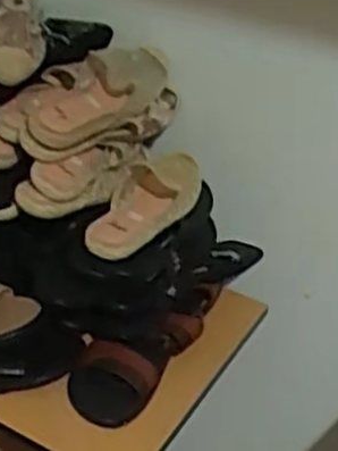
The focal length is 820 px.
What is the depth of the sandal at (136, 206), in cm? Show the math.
Endpoints: (85, 244), (197, 163)
Physical span ≈ 17.6 cm
Span in the image = √((197 - 85)² + (244 - 163)²) = 138 px
Distance = focal length × physical span / span in the image = 820 × 17.6 / 138 = 104.6 cm
